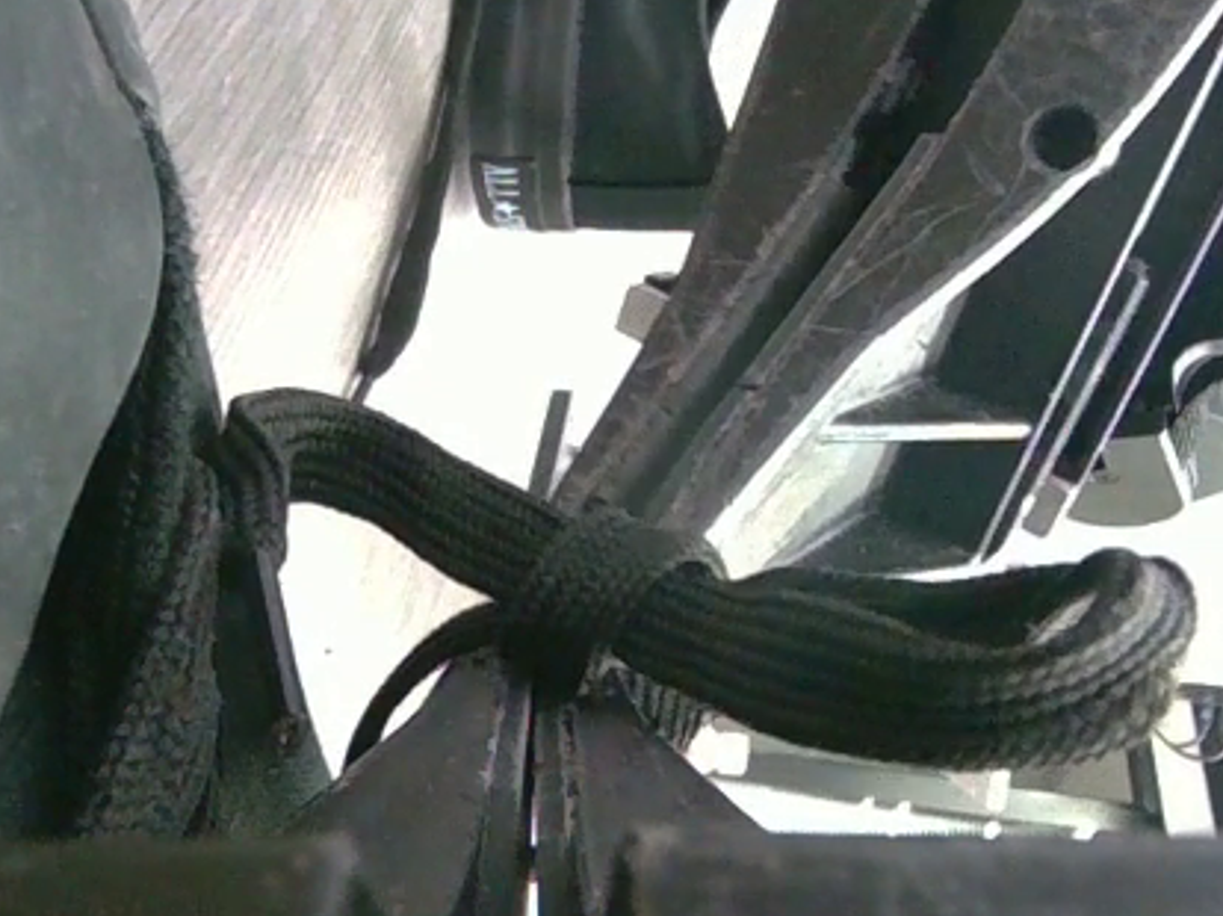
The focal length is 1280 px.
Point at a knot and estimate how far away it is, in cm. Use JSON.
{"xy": [615, 556], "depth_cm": 11.6}
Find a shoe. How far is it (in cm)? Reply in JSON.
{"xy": [580, 113], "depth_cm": 33.4}
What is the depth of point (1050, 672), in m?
0.091
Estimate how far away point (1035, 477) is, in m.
0.186
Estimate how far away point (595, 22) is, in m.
0.333
